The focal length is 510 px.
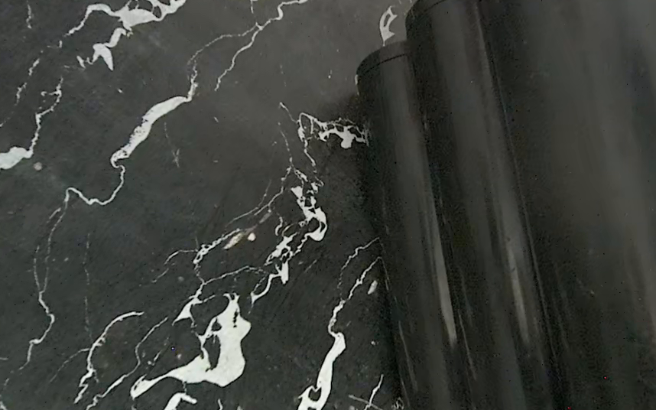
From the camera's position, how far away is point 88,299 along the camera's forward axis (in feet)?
0.814

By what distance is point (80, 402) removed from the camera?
9.38 inches

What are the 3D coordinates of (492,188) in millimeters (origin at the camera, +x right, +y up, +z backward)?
(68, 7, -203)

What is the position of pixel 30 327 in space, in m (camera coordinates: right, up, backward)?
(-0.119, -0.047, -0.238)

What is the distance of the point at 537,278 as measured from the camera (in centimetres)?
18.4

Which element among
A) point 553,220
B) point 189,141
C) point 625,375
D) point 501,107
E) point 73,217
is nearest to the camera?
point 625,375

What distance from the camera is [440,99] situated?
226 millimetres

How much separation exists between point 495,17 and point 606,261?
98 millimetres

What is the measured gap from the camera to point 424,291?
0.250 m

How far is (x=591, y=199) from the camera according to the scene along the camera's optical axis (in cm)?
15.8

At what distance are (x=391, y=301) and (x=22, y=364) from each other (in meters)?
0.163

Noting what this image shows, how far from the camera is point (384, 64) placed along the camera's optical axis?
268mm

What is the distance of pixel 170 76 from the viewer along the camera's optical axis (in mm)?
283

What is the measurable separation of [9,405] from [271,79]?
184 millimetres

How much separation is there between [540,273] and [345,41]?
0.672 ft

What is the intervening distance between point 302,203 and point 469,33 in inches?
5.09

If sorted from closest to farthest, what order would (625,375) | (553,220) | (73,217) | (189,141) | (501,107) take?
(625,375) < (553,220) < (501,107) < (73,217) < (189,141)

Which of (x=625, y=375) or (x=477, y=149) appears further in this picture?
(x=477, y=149)

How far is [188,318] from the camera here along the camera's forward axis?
0.260m

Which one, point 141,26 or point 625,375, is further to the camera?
point 141,26

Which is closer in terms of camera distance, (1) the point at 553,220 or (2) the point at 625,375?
(2) the point at 625,375

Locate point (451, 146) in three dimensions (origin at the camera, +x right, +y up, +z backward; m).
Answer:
(0.056, 0.025, -0.220)

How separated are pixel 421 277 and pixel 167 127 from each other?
146mm
